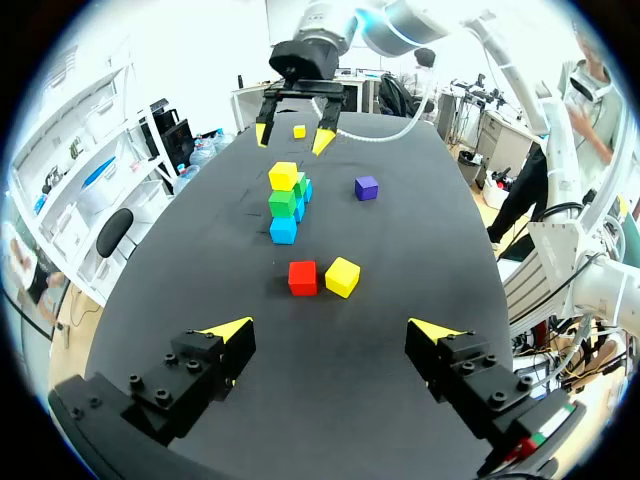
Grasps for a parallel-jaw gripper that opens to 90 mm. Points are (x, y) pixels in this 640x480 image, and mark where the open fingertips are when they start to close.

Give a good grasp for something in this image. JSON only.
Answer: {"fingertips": [[351, 194], [379, 189]]}

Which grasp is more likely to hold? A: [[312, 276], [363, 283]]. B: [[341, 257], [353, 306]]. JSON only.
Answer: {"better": "B", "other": "blocked"}

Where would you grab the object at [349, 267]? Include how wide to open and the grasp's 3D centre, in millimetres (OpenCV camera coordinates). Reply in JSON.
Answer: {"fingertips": [[324, 271], [361, 291]], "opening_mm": 54, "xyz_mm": [16, 45, 256]}

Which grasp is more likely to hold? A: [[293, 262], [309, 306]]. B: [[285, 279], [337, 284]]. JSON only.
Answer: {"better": "A", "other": "blocked"}

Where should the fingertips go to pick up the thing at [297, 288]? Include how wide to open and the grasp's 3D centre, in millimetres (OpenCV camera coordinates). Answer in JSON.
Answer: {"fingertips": [[288, 296], [317, 267]], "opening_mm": 53, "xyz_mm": [-32, 46, 258]}

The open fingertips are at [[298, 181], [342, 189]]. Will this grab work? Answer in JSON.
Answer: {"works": false, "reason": "finger_hits_object"}

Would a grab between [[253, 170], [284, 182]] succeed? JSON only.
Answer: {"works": false, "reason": "finger_hits_object"}

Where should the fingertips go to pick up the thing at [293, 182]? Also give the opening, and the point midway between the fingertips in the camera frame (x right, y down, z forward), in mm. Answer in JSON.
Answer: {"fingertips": [[262, 193], [307, 176]], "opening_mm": 73, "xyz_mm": [-65, -89, 299]}

